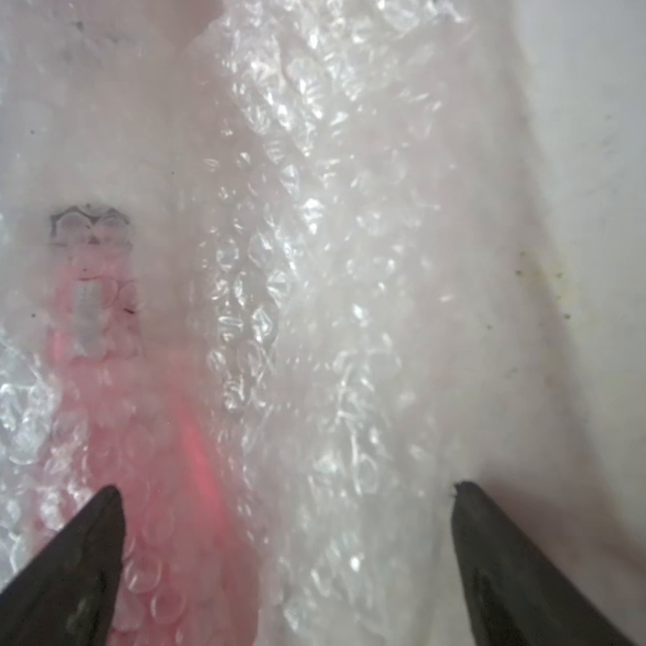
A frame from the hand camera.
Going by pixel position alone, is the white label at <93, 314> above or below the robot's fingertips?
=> above
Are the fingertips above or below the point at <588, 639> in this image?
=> above
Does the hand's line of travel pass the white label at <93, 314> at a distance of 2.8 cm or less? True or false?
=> false
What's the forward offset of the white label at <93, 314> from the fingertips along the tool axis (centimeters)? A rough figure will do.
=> around 5 cm
